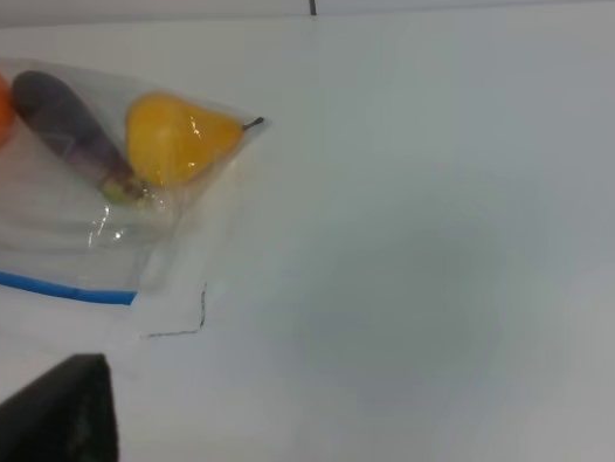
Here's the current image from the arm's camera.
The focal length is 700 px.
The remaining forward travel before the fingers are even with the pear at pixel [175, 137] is 0.416 metres.
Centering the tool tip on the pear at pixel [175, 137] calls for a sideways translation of 0.137 metres to the left.
